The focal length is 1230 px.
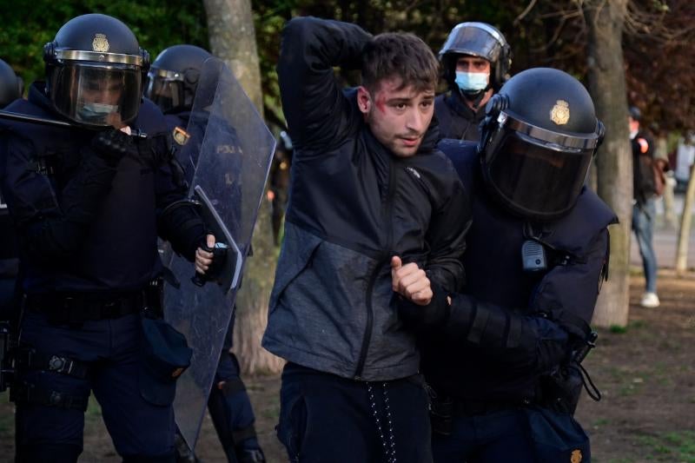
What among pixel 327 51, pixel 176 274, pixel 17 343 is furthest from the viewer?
pixel 176 274

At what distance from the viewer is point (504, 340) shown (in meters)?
3.45

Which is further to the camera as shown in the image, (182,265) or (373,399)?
(182,265)

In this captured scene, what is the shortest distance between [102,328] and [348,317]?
1252mm

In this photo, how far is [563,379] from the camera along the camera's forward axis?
3.65m

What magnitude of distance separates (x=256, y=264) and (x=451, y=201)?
16.5 ft

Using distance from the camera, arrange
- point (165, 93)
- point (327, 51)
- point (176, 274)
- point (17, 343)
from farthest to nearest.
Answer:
point (165, 93) → point (176, 274) → point (17, 343) → point (327, 51)

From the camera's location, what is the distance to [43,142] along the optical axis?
4289 millimetres

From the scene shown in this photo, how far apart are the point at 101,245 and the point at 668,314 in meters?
8.81

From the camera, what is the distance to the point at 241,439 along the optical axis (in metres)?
5.92

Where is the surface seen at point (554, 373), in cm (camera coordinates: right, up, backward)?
(61, -42, -363)

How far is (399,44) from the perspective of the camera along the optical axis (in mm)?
3512

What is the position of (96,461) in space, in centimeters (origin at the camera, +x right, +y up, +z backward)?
(-133, -122, -653)

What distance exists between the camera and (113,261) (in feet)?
14.3

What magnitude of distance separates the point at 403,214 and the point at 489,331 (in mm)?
415

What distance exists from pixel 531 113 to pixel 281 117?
1449 cm

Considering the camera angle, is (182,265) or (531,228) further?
(182,265)

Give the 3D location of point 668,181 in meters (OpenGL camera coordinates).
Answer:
(6.48, 1.00, -24.86)

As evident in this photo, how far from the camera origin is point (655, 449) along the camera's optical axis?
22.4 feet

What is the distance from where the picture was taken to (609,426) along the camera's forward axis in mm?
7418

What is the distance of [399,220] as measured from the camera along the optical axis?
11.6 ft

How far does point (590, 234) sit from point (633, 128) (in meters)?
9.13

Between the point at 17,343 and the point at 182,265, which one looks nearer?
the point at 17,343
